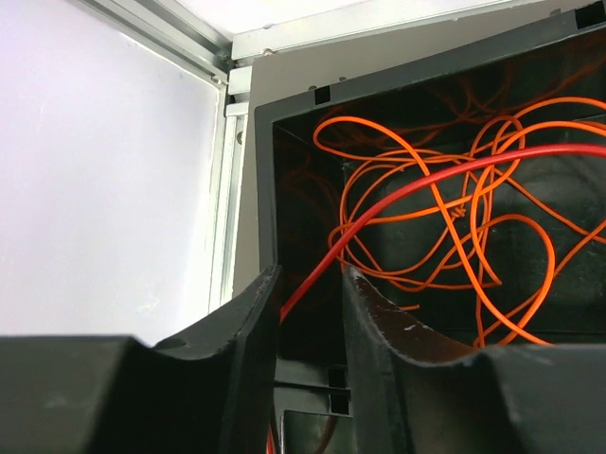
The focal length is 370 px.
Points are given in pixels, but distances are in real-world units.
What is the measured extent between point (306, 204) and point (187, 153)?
0.576ft

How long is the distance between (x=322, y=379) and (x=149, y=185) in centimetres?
21.6

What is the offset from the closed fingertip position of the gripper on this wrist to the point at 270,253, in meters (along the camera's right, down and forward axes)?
(-0.017, -0.008, 0.008)

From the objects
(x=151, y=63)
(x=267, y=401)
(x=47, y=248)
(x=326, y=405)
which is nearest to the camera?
(x=267, y=401)

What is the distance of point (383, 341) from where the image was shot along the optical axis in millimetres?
74

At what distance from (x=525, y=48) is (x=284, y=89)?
0.168 metres

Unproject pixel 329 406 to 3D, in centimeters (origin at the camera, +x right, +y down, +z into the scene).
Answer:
(0.8, 6.7, 13.9)

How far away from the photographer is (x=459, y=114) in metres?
0.159

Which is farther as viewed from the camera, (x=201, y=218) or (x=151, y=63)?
(x=201, y=218)

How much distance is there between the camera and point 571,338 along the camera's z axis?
164mm

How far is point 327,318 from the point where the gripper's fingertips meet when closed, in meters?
0.046

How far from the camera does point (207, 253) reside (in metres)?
0.321

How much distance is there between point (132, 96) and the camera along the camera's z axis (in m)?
0.271

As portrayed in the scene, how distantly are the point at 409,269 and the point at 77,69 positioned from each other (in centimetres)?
24.2

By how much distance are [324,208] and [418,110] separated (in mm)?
72

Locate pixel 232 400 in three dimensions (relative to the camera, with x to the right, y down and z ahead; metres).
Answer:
(-0.012, 0.029, 0.061)

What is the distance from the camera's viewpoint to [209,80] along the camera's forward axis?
0.321 metres

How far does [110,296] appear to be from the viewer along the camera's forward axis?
0.877 feet

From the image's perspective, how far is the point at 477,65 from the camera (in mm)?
122

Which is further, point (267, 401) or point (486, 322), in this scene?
point (486, 322)

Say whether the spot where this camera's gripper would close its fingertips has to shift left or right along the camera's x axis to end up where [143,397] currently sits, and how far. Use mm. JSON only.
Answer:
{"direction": "left", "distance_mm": 18}

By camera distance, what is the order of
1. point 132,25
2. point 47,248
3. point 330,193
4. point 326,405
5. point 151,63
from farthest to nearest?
point 151,63 → point 132,25 → point 47,248 → point 330,193 → point 326,405

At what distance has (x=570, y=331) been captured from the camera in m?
0.166

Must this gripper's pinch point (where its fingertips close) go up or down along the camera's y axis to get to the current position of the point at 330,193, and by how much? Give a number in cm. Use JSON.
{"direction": "up", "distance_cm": 3.8}

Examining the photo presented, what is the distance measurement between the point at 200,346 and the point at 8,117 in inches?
8.63

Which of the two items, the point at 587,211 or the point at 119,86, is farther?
the point at 119,86

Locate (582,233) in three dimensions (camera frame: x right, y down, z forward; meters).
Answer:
(0.124, 0.002, 0.165)
